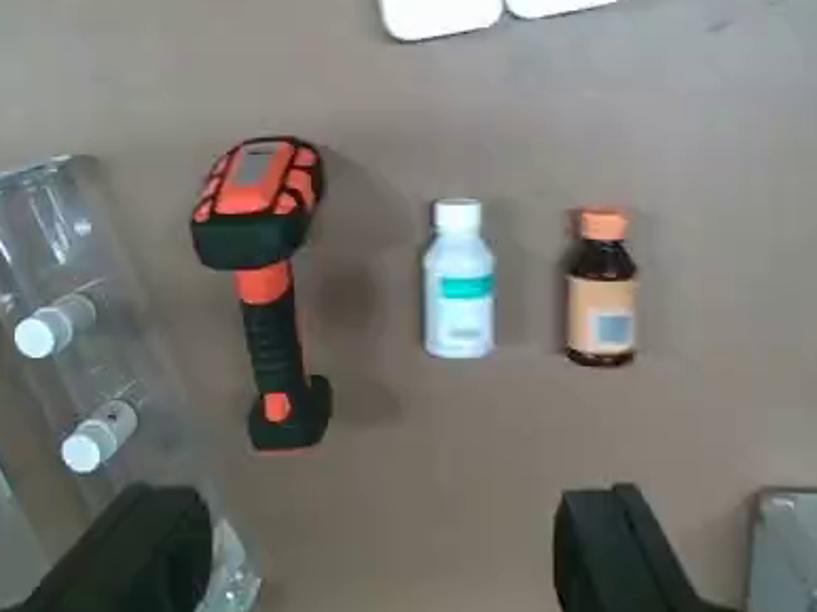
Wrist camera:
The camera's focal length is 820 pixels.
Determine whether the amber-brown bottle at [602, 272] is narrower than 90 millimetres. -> yes
